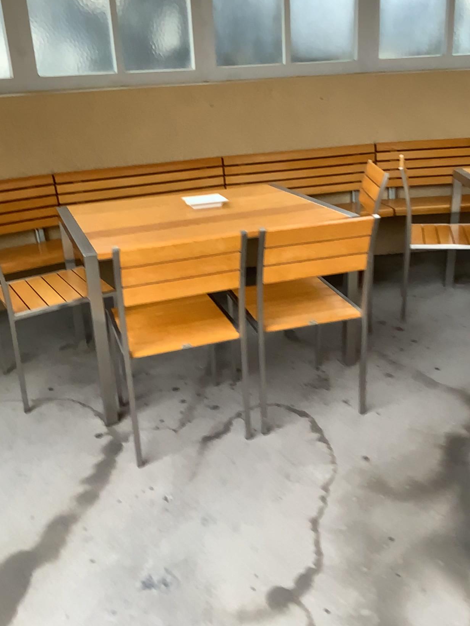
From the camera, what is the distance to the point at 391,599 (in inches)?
65.6

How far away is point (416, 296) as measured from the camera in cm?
371

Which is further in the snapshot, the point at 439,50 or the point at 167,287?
the point at 439,50

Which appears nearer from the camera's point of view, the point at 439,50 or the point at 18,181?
the point at 18,181

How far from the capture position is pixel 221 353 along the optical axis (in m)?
3.05

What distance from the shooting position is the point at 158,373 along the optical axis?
9.66ft

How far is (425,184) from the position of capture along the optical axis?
4.11 meters

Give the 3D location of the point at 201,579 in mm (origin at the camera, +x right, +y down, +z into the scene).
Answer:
(-94, 761, 1772)

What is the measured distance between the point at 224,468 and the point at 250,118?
2559mm

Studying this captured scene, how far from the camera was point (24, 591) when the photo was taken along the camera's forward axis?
177 centimetres

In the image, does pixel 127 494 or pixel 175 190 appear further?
pixel 175 190

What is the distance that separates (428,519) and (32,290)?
1.93 meters

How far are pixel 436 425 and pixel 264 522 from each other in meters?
0.87

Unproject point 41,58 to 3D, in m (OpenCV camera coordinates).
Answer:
(-1.14, -1.50, 3.56)

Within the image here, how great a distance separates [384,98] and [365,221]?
212 cm

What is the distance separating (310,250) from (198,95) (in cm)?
214

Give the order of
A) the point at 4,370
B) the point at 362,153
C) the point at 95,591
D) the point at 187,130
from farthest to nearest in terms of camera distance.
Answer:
the point at 362,153 > the point at 187,130 > the point at 4,370 > the point at 95,591

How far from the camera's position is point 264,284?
98.9 inches

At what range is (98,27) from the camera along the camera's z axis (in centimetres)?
364

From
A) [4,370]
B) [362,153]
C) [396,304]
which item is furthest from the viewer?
[362,153]

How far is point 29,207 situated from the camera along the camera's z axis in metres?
3.60

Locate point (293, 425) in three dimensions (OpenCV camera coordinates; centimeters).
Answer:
(24, 46, 248)

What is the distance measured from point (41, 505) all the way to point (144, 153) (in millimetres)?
2408
